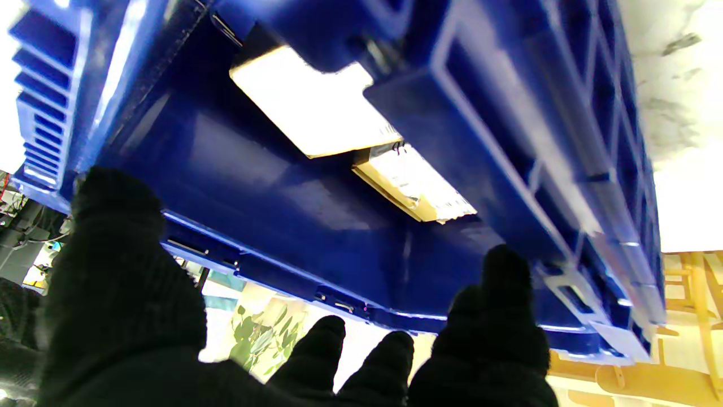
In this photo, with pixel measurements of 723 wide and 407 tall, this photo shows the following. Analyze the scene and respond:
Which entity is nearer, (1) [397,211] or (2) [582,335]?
(2) [582,335]

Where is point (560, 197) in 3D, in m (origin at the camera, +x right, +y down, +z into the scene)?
(0.049, -0.004, 0.073)

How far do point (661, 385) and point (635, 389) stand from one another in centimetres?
3.6

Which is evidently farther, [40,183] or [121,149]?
[121,149]

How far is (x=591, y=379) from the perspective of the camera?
52.3 cm

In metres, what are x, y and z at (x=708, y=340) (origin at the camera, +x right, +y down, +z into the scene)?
(0.561, 0.197, 0.475)

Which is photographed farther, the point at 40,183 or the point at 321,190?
the point at 321,190

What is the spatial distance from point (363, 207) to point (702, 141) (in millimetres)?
246

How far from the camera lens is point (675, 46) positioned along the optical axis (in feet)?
0.513

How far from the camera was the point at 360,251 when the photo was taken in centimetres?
28.0

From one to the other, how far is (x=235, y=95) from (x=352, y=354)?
671 millimetres

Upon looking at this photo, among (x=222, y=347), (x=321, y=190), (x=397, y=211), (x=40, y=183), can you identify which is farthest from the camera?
(x=222, y=347)

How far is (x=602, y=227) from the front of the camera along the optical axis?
0.093 metres

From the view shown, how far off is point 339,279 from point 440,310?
0.093m

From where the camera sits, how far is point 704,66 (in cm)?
16.1

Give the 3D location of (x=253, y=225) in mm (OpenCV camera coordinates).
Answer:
(-69, 7, 210)

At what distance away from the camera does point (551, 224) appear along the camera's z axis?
0.066m

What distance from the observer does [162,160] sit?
0.578 feet

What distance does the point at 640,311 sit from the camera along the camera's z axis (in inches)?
5.28

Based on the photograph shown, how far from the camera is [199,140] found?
19.3 cm

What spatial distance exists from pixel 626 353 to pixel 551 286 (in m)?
0.114

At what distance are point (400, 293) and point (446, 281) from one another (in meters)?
0.048

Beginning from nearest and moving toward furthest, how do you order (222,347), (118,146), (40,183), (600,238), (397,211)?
(600,238) → (40,183) → (118,146) → (397,211) → (222,347)
